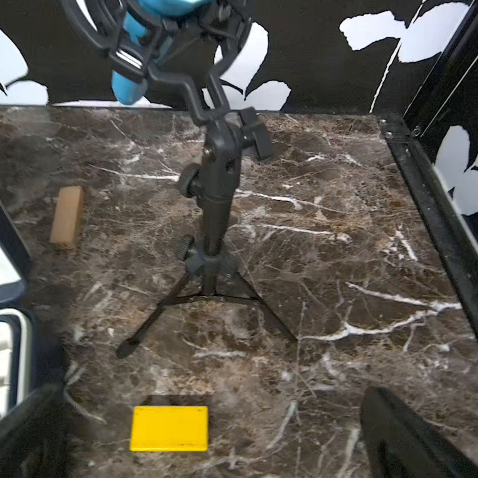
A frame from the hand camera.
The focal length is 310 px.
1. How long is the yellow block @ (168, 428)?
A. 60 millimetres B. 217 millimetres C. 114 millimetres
A
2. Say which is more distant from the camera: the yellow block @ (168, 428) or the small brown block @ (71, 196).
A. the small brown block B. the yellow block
A
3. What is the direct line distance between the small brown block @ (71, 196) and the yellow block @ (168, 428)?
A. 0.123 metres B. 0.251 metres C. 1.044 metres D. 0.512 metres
B
